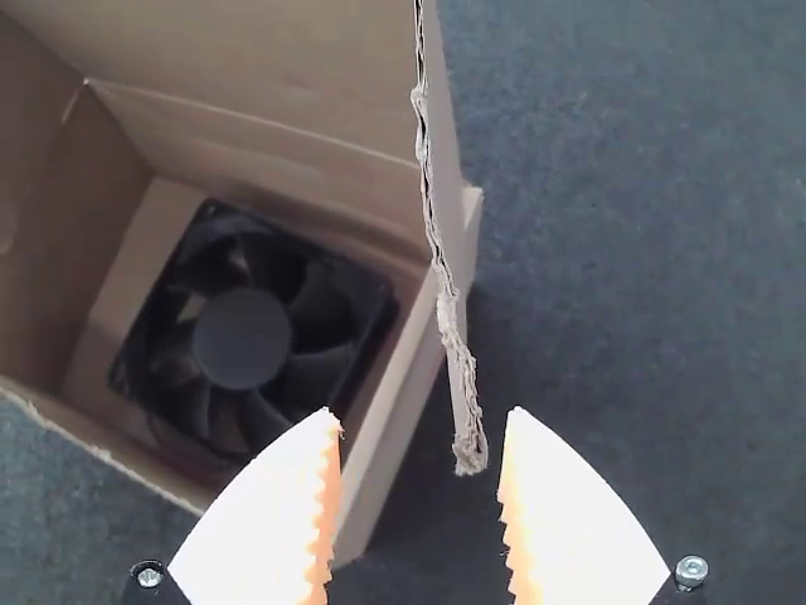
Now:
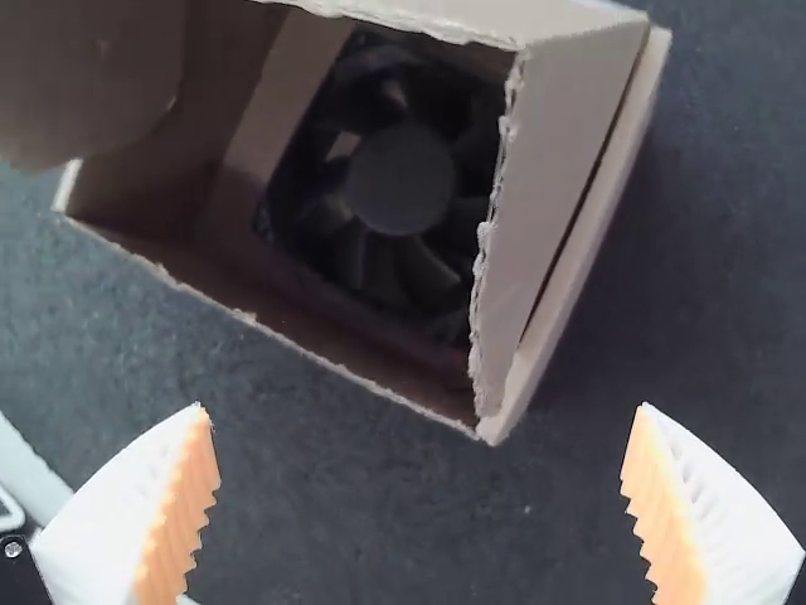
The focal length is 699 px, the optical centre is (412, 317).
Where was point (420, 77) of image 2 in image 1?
[262, 243]
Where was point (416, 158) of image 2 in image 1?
[255, 319]
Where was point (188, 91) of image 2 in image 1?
[60, 244]
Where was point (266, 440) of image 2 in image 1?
[124, 576]
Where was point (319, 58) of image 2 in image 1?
[176, 224]
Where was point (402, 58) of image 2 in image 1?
[247, 225]
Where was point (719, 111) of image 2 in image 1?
[548, 268]
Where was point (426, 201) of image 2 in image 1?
[263, 359]
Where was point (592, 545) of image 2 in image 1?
out of view
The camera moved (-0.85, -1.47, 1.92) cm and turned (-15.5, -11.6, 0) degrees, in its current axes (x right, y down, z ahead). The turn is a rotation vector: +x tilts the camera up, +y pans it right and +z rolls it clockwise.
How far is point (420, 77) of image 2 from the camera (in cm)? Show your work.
Same point in image 1: (262, 243)
Lens distortion: too large to triangulate
Estimated depth ≈ 24.7 cm
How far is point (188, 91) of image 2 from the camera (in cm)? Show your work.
Same point in image 1: (60, 244)
Lens distortion: too large to triangulate
Estimated depth ≈ 25.6 cm
